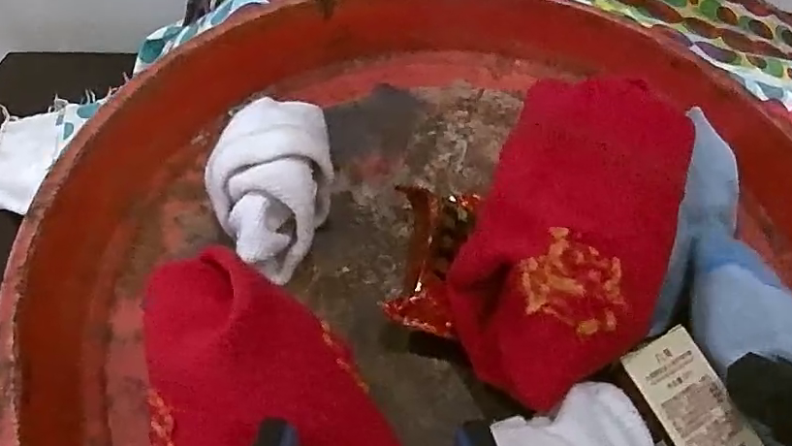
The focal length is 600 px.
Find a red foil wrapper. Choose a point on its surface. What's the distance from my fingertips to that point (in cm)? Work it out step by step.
Where the fingertips would meet: at (371, 430), depth ≈ 13.1 cm
Red foil wrapper: at (445, 216), depth ≈ 19.7 cm
Ahead = object depth − fingertip depth = 19.7 − 13.1 = 6.6 cm
Right of the fingertips ≈ 2.4 cm
Down from the fingertips ≈ -5.4 cm
Straight-line distance = √(ahead² + right² + down²) = √(6.6² + 2.4² + (-5.4)²) = 8.9 cm
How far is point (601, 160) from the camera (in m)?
0.16
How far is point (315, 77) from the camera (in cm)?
27.0
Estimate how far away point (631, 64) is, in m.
0.26
